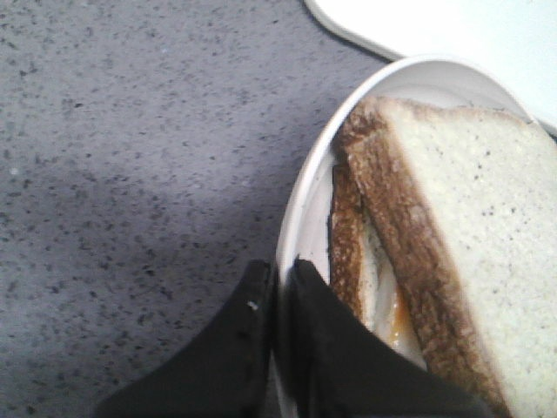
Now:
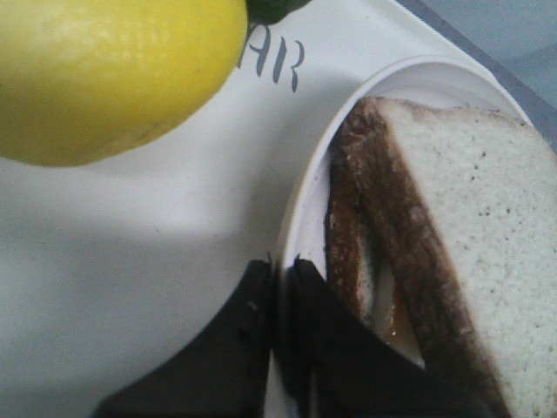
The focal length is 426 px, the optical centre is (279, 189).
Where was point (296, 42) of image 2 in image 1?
out of view
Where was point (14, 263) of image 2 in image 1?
out of view
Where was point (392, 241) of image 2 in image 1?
moved
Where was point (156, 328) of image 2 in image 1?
out of view
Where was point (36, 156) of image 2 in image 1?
out of view
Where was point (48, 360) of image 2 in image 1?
out of view
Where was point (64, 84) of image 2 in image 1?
out of view
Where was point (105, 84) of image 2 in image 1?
out of view
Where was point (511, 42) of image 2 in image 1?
out of view
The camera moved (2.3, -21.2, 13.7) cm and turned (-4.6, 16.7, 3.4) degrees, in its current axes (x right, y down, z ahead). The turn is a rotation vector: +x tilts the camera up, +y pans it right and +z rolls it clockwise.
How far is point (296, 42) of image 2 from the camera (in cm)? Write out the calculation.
In image 1: out of view, so can't triangulate
Estimated depth ~ 21.9 cm
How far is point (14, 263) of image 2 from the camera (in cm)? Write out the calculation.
In image 1: out of view, so can't triangulate
Estimated depth ~ 11.8 cm
